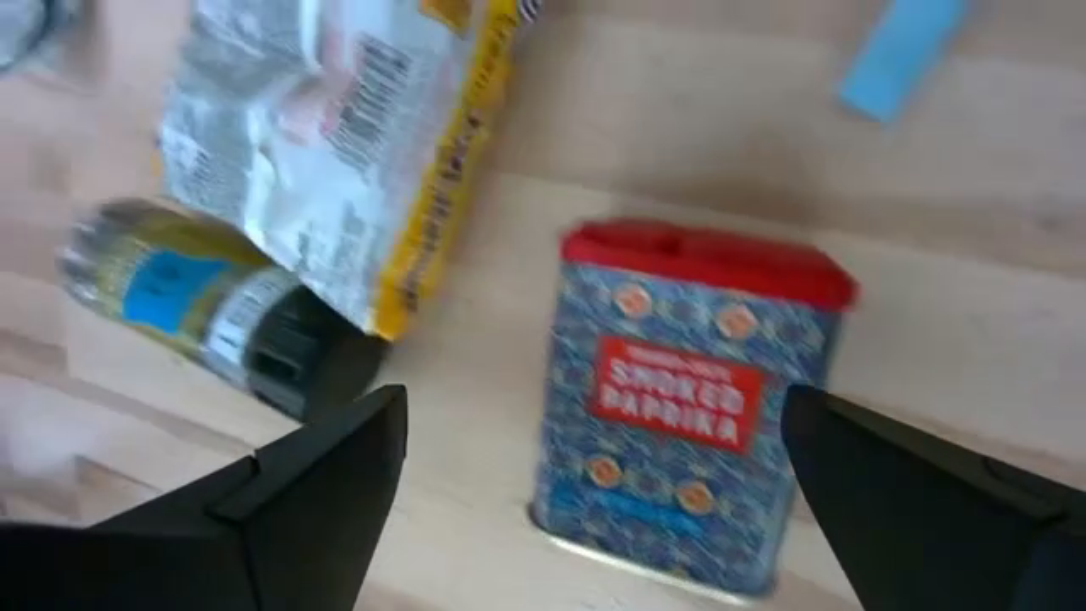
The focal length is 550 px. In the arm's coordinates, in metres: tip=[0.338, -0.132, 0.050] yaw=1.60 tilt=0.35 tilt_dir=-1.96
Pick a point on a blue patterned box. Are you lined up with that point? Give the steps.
Blue patterned box: pixel (699, 313)
Where the gripper would land: (619, 374)
Error right in the image ≈ 0.017 m
Error up in the image ≈ 0.016 m
Image right, in the arm's axes = (cos(yaw), sin(yaw)) = (cos(1.60), sin(1.60)) = (-0.029, 1.000)
Image up, in the arm's axes = (-sin(yaw), cos(yaw)) = (-1.000, -0.029)
Move = error right * image right + error up * image up = 0.017 * (-0.029, 1.000) + 0.016 * (-1.000, -0.029) = (-0.016, 0.017) m
Goal = tip + move = (0.338, -0.132) + (-0.016, 0.017) = (0.322, -0.115) m
Length of the move = sqrt((-0.016)^2 + 0.017^2) = 0.023 m
Lined up (within 0.02 m)? 0.023 >= 0.02, so no
